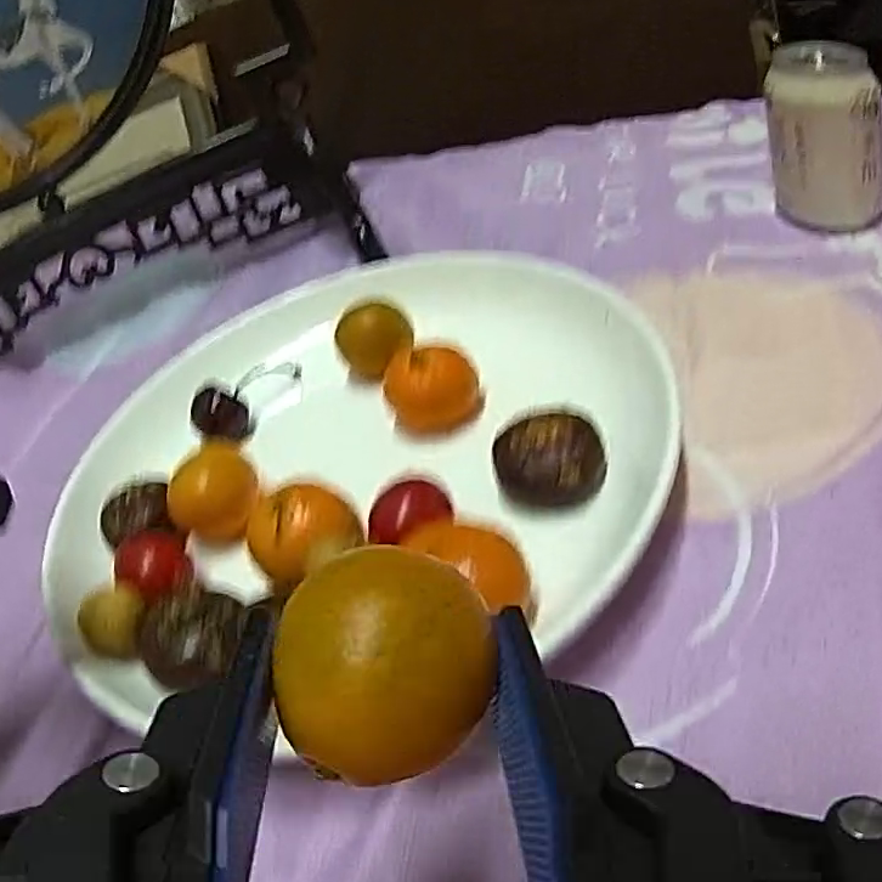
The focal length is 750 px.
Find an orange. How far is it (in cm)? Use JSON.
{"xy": [384, 648], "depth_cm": 9.9}
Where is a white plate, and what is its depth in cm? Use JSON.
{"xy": [546, 335], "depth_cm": 31.5}
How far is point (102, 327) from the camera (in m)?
0.54
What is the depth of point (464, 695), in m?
0.10
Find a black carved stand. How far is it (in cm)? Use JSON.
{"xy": [255, 182], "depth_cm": 48.2}
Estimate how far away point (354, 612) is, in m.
0.10
